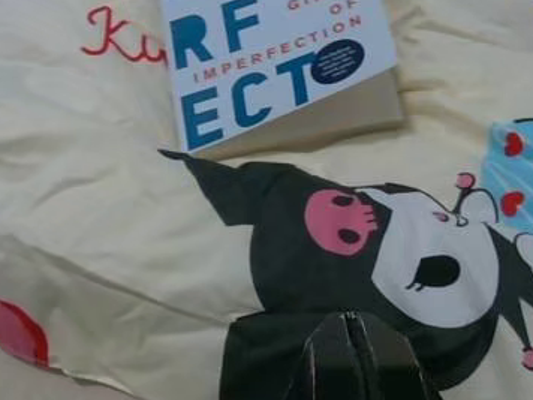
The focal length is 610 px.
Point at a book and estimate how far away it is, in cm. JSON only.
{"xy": [282, 57], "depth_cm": 36.9}
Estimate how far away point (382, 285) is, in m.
0.303
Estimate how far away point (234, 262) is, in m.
0.308
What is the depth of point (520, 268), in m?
0.303
